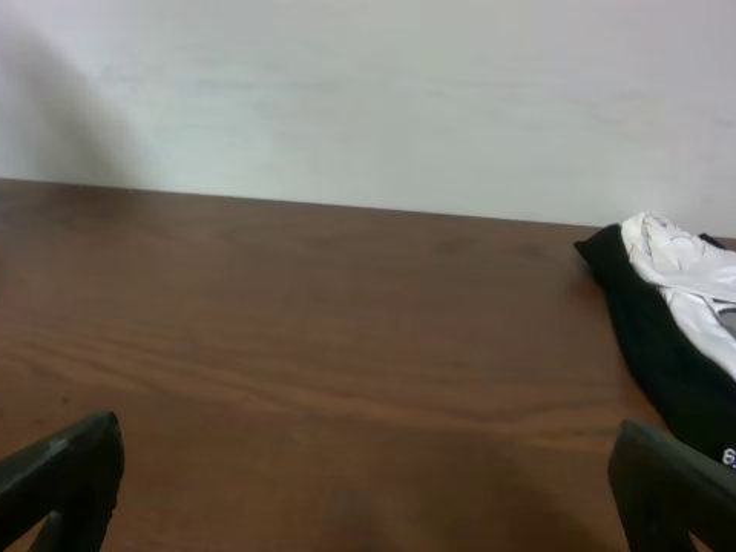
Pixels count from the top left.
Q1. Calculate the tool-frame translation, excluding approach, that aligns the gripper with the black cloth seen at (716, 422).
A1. 0.216 m right, 0.139 m down

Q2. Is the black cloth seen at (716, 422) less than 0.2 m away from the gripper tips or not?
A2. no

